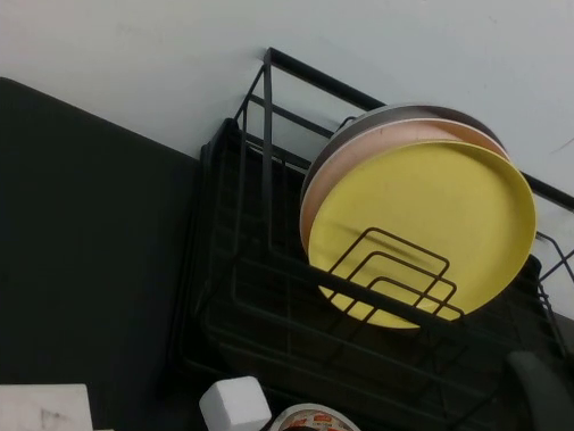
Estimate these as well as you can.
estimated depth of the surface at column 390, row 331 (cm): 67
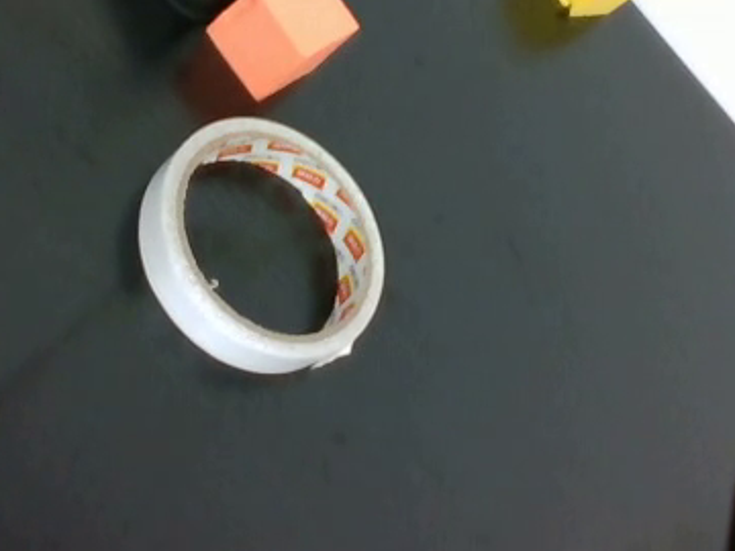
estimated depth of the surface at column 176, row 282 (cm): 43
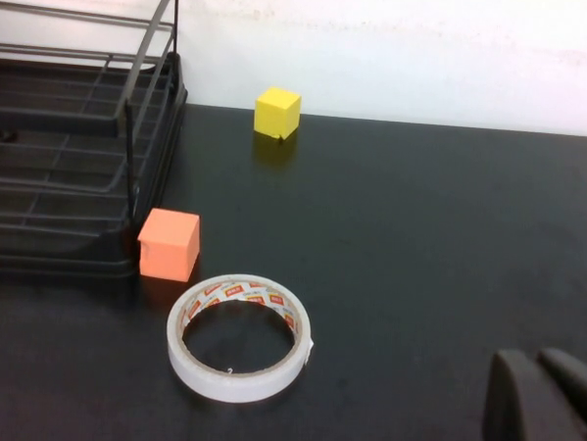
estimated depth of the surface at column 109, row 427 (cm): 36
